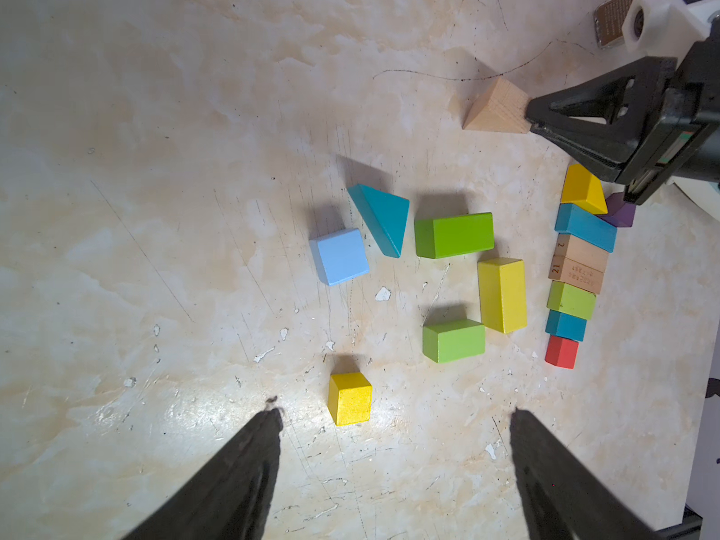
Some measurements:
Input: From the camera, how far is pixel [48, 484]? In centimetres, please.
Output: 19.0 cm
Input: Depth order question: does pixel [553, 424] come after pixel [160, 274] going away from the camera? Answer yes or no.
Output: yes
Input: Tell me the distance from the camera to pixel [308, 209]. In centimetres, please.
Output: 22.2 cm
Input: camera to pixel [212, 462] longer than camera to pixel [44, 68]? Answer yes or no.
Output: no
Input: What's the depth to pixel [119, 449]? In centimetres, please.
Output: 19.9 cm
